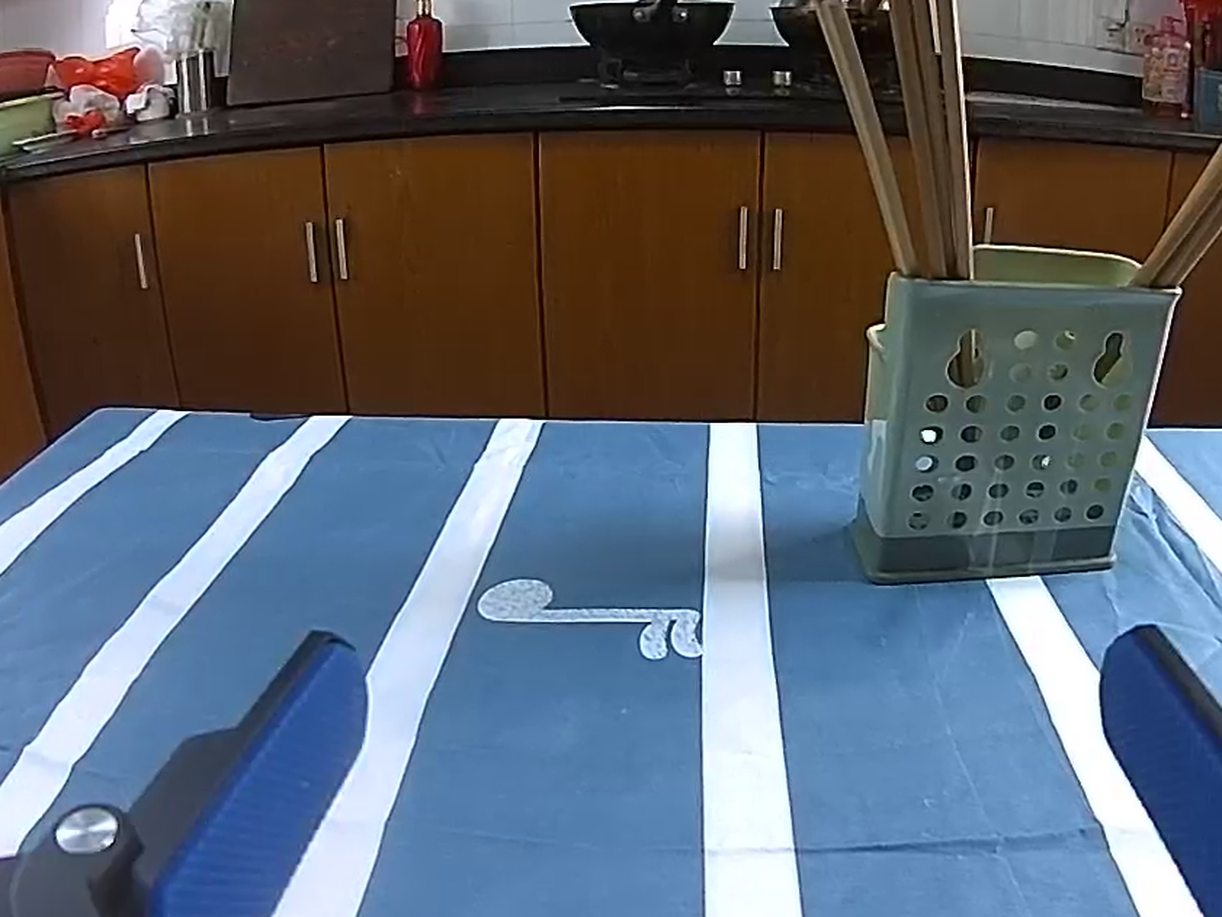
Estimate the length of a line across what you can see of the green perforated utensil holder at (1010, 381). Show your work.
Physical size ≈ 15.6 cm
Opposite edges: (1002, 573), (1029, 247)
Size in the image = √((1029 - 1002)² + (573 - 247)²) = 327 px
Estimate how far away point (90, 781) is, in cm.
24.2
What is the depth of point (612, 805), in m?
0.27
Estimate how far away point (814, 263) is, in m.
1.56
